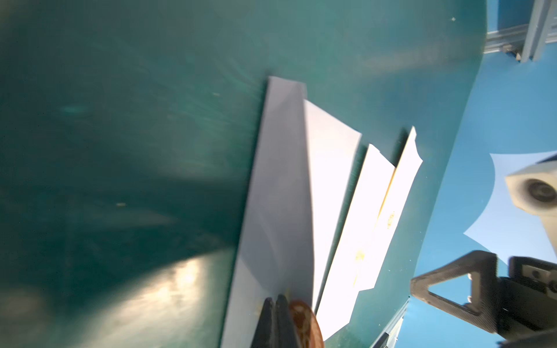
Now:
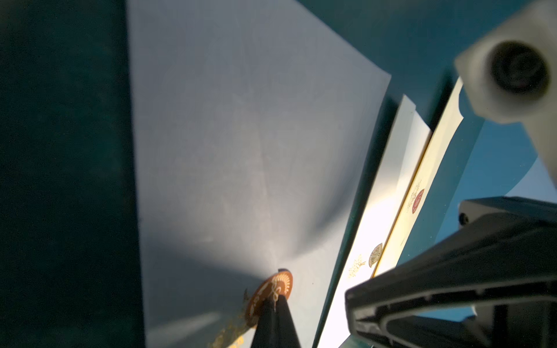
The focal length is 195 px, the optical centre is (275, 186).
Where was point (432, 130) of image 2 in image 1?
[395, 166]
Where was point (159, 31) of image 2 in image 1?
[269, 122]
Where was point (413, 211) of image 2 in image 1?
[388, 229]
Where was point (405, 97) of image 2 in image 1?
[370, 145]
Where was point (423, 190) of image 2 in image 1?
[395, 212]
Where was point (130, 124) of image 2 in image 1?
[254, 153]
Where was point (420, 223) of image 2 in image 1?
[396, 243]
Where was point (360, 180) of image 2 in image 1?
[345, 194]
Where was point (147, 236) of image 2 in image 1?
[248, 201]
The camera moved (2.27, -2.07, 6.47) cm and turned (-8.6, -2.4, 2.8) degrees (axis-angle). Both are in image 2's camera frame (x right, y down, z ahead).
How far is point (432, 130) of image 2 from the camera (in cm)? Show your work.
Match in image 1: (395, 166)
Lens distortion: small
Without the rotation = (395, 166) rotated by (8.6, 2.4, -2.8) degrees = (409, 128)
Shift in x = 409 - 432 = -23 px
Pixels from centre = 409 - 275 = 134 px
Depth = (focal length × move right - pixels from centre × move ahead) / shift = (195 × 2.27 - 134 × 6.47) / (-23) = (442.65 - 866.98) / (-23) = -424.33 / (-23) = 18.4 cm
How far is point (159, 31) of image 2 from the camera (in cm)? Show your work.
Match in image 1: (269, 122)
Lens distortion: small, but non-square pixels can throw off triangulation
Estimated depth ≈ 4.0 cm
